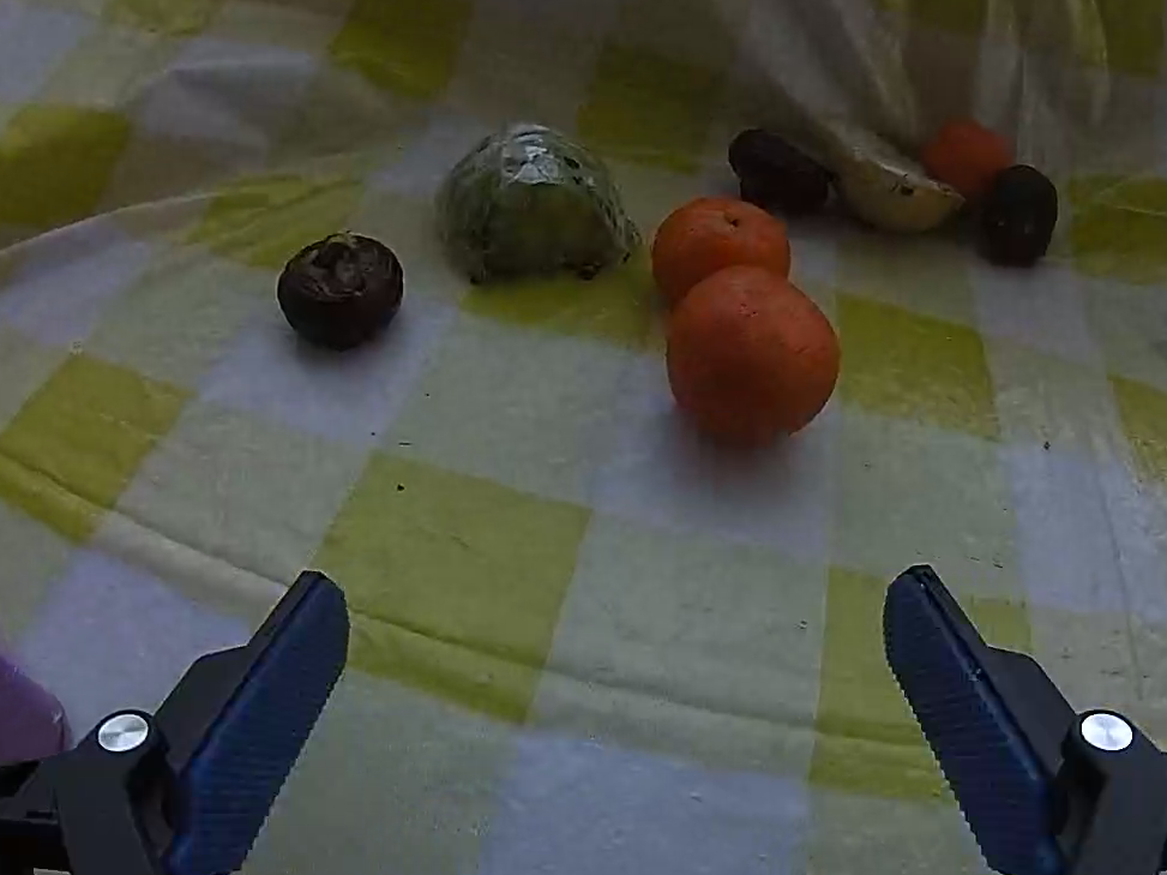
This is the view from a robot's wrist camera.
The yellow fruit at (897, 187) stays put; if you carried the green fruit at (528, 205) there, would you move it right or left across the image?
right
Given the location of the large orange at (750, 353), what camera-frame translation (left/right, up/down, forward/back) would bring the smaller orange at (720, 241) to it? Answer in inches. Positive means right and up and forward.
(0.1, -1.3, -1.4)
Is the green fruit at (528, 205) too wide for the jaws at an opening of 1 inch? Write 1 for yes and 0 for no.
1
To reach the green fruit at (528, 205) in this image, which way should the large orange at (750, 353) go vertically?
up
